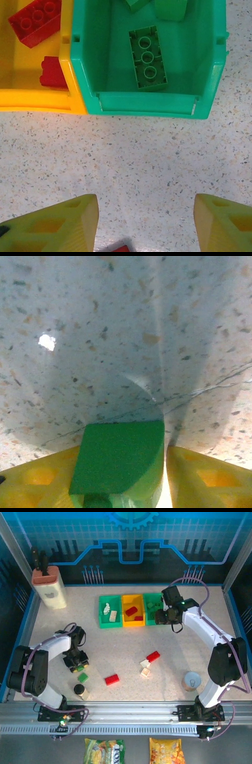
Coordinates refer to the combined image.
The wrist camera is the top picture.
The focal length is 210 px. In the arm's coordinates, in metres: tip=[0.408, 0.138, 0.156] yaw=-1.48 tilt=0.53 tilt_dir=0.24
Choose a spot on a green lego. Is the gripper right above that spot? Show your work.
Green lego: at (147, 58)
Spot straight below the gripper: (156, 166)
Offset right in the picture ≈ -0.006 m
Offset up in the picture ≈ 0.118 m
Picture right, in the arm's axes = (cos(yaw), sin(yaw)) = (cos(-1.48), sin(-1.48)) = (0.091, -0.996)
Picture up, in the arm's axes = (-sin(yaw), cos(yaw)) = (0.996, 0.091)
Move = offset right × picture right + offset up × picture up = -0.006 × (0.091, -0.996) + 0.118 × (0.996, 0.091) = (0.117, 0.017) m
Goal = tip + move = (0.408, 0.138) + (0.117, 0.017) = (0.525, 0.155) m
Length of the move = √(0.117² + 0.017²) = 0.118 m
Lined up (within 0.02 m)? 0.118 ≥ 0.02, so no
